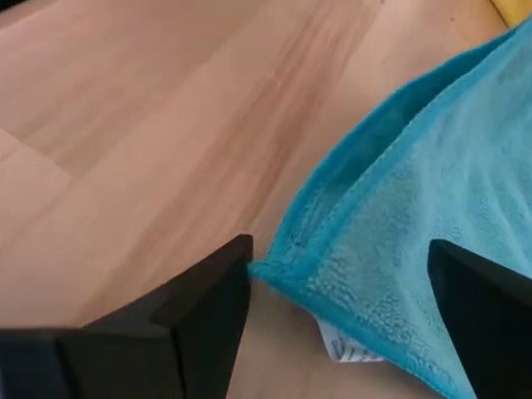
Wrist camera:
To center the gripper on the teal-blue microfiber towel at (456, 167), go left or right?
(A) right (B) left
A
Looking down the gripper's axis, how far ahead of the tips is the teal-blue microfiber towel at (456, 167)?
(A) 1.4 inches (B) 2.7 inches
B
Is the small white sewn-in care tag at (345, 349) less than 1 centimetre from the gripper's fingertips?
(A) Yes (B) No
B
